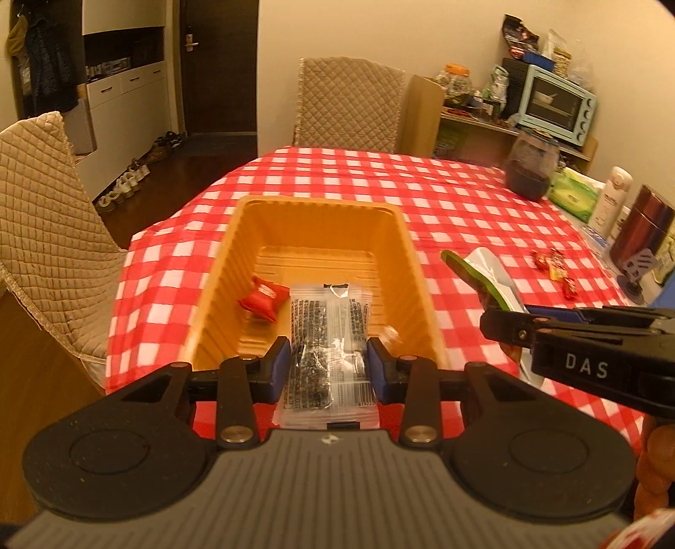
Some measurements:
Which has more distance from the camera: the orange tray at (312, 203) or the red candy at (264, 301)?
The orange tray is more distant.
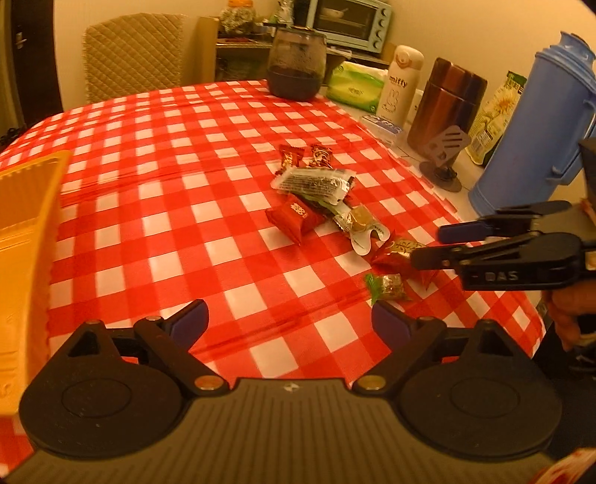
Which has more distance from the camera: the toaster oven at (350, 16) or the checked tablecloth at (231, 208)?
The toaster oven is more distant.
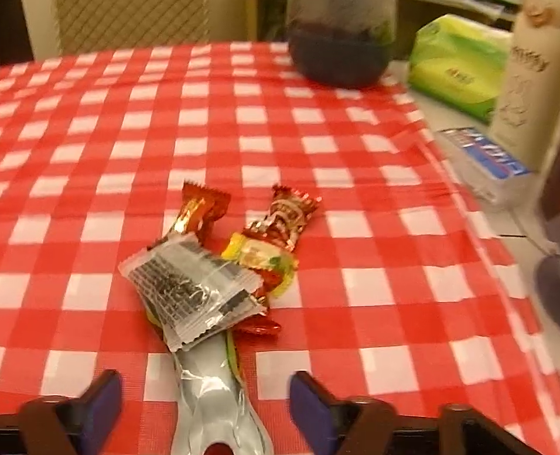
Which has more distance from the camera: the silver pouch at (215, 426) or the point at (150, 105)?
The point at (150, 105) is more distant.
